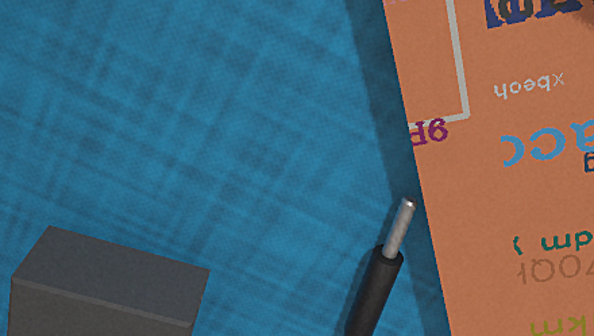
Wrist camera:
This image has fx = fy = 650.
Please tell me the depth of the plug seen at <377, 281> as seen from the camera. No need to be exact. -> 163 millimeters
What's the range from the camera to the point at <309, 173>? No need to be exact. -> 159 millimeters
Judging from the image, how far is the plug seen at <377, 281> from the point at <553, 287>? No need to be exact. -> 45 millimeters
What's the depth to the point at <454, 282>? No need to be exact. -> 160 millimeters
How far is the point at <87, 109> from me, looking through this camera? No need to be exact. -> 157 millimeters
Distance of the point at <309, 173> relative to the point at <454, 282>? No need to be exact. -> 46 millimeters
